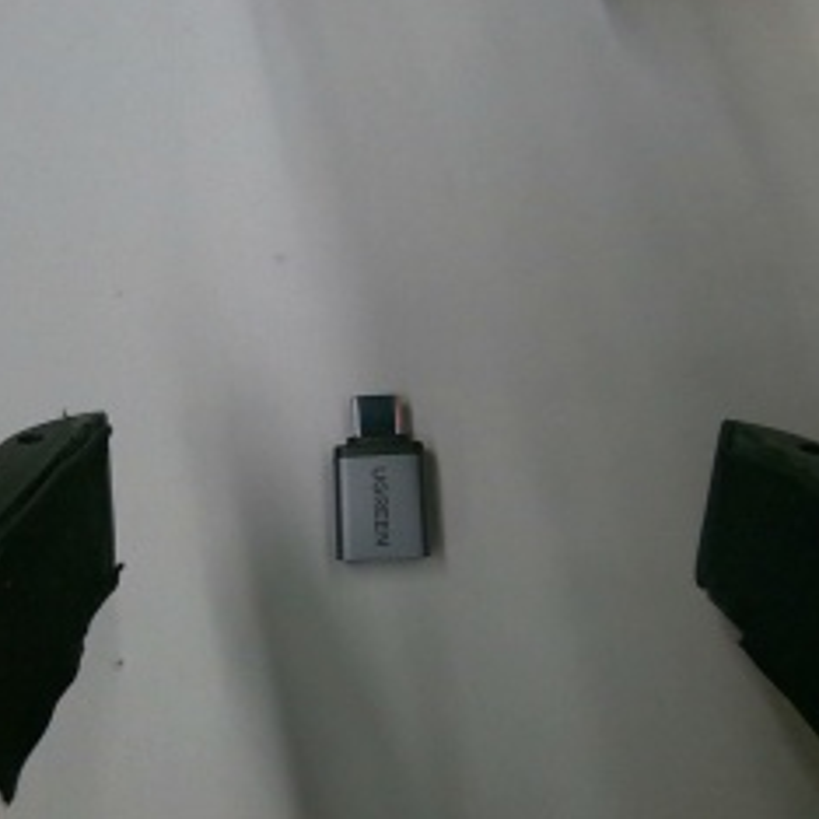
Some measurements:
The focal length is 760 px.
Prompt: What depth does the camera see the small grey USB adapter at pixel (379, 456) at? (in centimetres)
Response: 12.2 cm

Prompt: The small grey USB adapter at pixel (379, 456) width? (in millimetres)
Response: 13 mm

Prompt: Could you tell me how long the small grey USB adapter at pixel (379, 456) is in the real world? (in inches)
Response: 1.0 in

